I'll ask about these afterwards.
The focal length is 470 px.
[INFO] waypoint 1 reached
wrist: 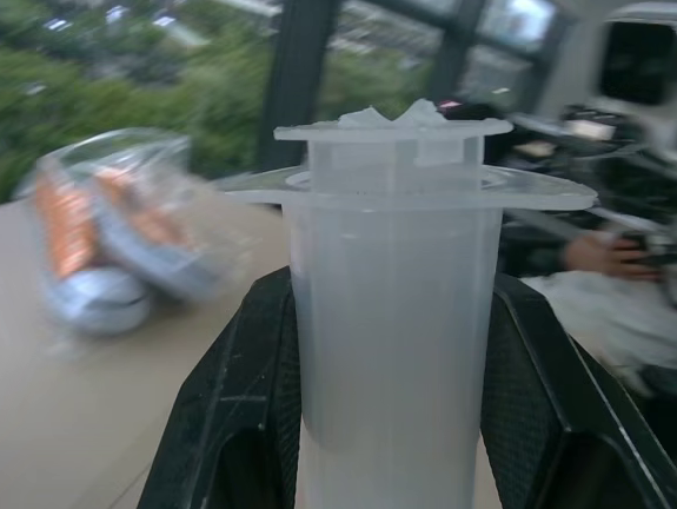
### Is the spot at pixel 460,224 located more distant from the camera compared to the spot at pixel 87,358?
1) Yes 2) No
2) No

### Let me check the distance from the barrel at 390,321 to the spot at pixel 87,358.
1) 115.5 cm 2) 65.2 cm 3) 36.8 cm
3) 36.8 cm

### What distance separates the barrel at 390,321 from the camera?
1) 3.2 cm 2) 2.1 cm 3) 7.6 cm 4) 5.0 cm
3) 7.6 cm

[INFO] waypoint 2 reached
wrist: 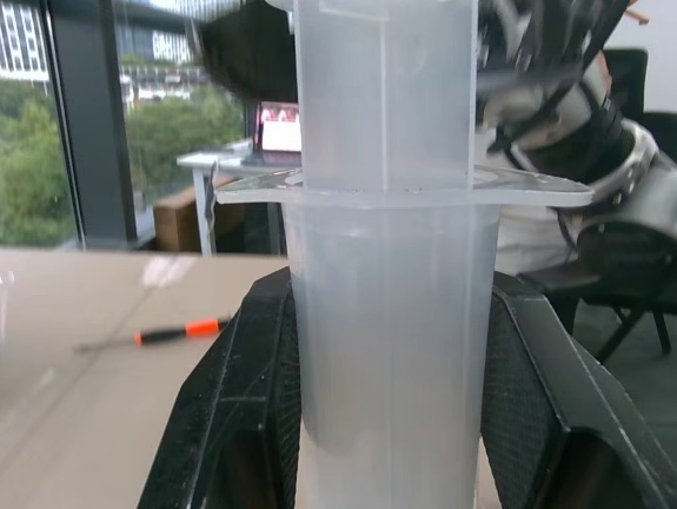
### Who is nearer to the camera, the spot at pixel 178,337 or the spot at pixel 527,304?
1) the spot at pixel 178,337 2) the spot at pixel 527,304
2) the spot at pixel 527,304

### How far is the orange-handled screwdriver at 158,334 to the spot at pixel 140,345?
1.9 cm.

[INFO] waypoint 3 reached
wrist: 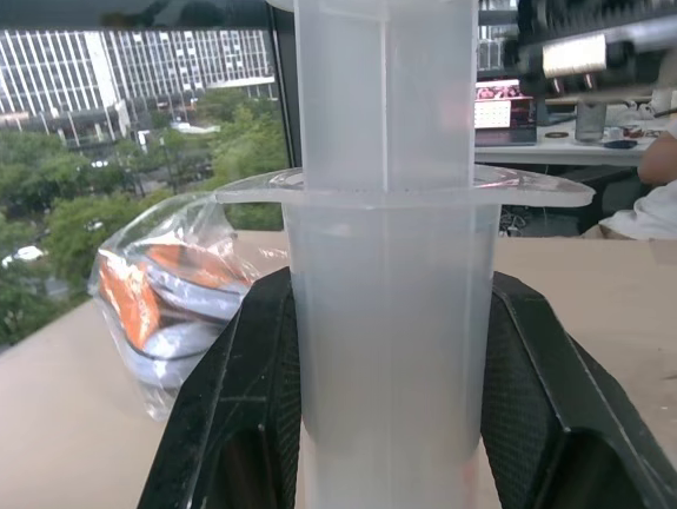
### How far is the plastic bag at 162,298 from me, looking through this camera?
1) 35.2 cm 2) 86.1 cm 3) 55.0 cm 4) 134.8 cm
1) 35.2 cm

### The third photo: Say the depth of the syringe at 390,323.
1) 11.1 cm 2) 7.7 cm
2) 7.7 cm

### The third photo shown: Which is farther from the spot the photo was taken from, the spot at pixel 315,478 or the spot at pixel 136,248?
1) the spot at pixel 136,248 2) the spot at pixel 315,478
1) the spot at pixel 136,248

